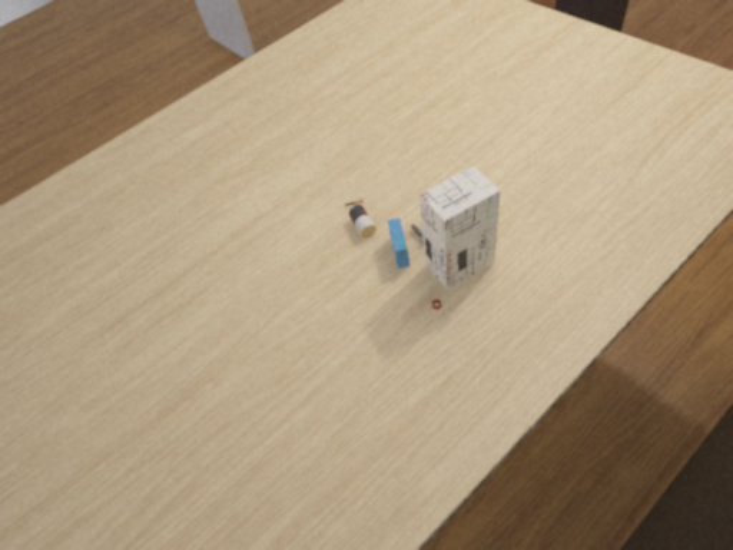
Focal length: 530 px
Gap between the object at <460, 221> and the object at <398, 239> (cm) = 3
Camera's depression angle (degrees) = 53
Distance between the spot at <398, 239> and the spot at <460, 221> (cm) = 16
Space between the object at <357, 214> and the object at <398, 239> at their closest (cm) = 3
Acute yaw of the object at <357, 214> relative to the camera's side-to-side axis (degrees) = 66
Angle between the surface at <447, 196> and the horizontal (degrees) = 0
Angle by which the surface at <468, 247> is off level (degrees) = 90
